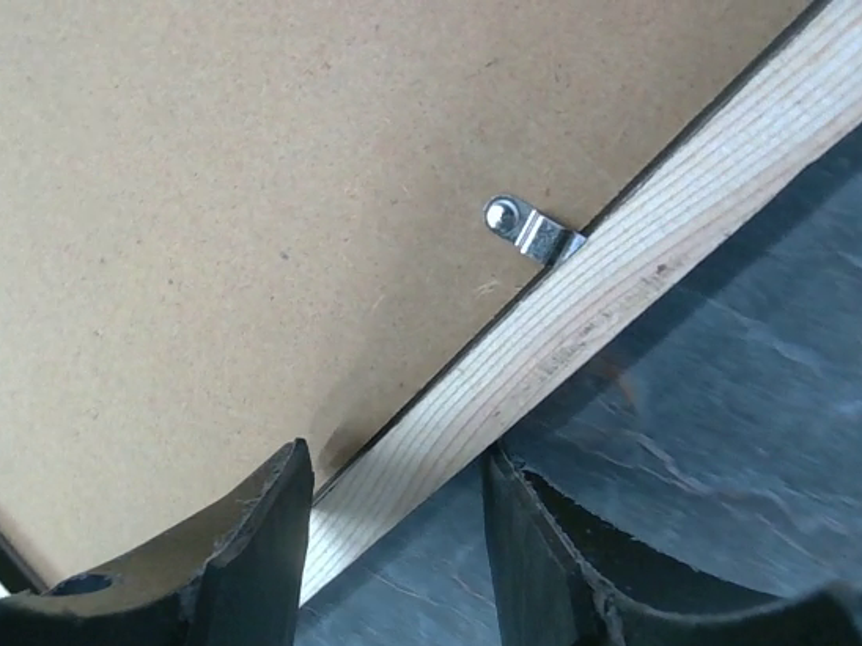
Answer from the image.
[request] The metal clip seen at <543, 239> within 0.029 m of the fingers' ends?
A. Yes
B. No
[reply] B.
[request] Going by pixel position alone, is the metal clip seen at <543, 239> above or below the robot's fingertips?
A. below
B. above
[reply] B.
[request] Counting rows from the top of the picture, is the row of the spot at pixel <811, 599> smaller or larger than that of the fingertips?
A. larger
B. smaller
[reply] A.
